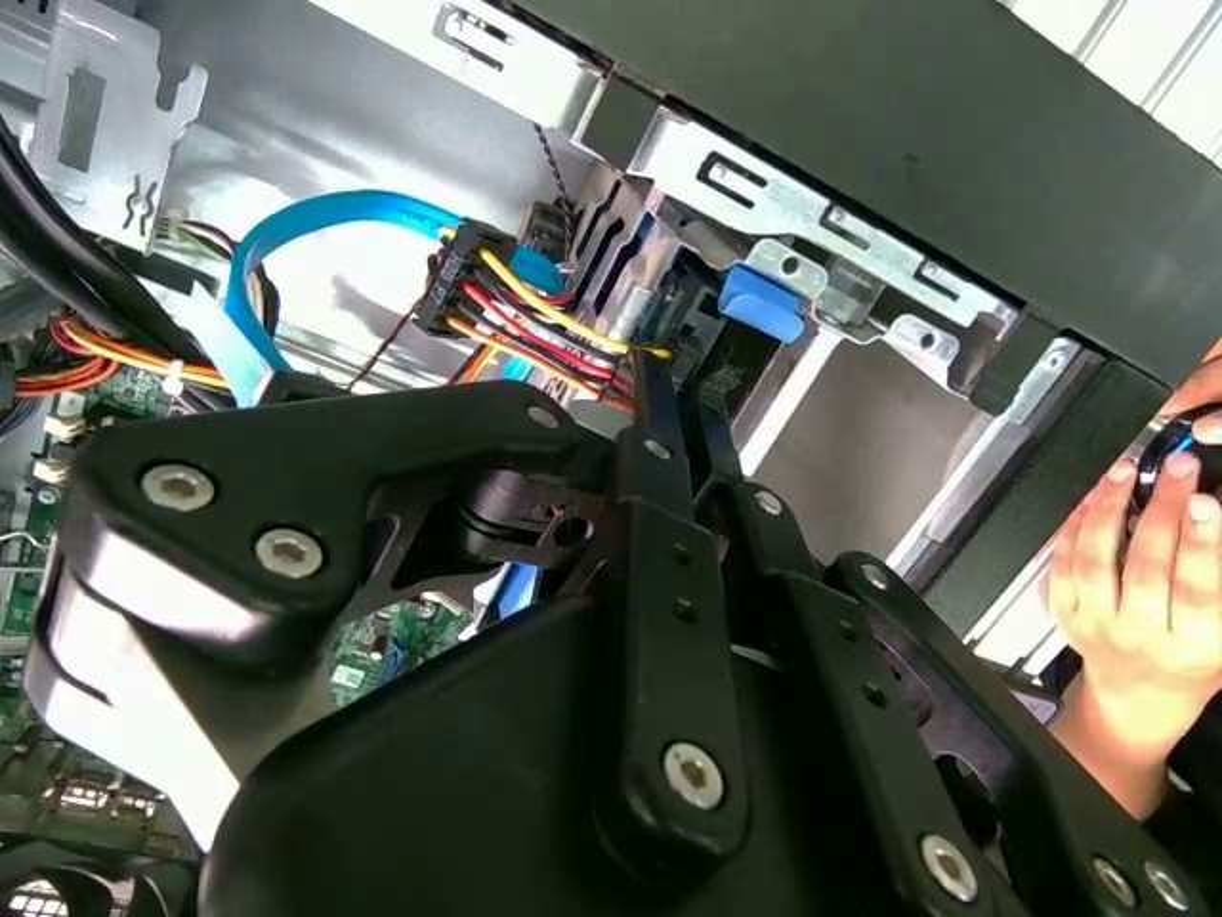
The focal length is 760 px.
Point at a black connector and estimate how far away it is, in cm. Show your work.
Pixel: (461, 258)
Edges: (425, 329), (495, 228)
Size in the image = √((495 − 425)² + (329 − 228)²) = 123 px
Actual size ≈ 2.4 cm
Distance = focal length × actual size ÷ size in the image = 760 × 2.4 ÷ 123 = 14.8 cm
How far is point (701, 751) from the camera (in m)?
0.067
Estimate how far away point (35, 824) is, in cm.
33.9
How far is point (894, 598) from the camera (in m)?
0.113
